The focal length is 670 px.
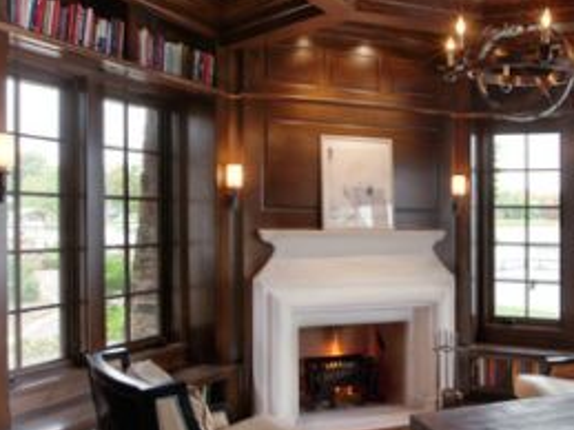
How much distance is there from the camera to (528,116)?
2982 mm

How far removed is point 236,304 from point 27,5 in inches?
91.5

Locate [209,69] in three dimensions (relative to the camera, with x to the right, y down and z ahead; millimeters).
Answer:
(-510, -1006, 4753)

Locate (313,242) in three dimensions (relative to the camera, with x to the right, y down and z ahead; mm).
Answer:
(218, 202, 5062)

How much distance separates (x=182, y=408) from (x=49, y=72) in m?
2.25

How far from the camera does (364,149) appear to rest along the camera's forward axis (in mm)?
5152

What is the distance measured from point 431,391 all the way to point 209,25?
3.20 metres

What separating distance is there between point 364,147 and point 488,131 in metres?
1.23

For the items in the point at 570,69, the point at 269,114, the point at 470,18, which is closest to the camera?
the point at 570,69

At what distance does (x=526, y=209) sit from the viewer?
550 centimetres

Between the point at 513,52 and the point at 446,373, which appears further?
the point at 446,373

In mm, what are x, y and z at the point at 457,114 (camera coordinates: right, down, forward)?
(1409, -830, 5355)

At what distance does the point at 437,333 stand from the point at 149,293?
84.0 inches

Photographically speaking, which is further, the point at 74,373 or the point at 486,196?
the point at 486,196

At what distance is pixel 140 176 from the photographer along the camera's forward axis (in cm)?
472

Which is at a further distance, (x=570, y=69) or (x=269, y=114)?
(x=269, y=114)

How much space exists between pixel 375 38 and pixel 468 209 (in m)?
1.61

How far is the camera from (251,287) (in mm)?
4868

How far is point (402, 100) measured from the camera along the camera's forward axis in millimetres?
5228

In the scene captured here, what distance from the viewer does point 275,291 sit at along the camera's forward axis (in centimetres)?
483

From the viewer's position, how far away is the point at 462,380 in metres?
5.34

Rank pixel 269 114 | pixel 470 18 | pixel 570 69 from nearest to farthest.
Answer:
1. pixel 570 69
2. pixel 470 18
3. pixel 269 114

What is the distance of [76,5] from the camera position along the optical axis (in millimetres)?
3935
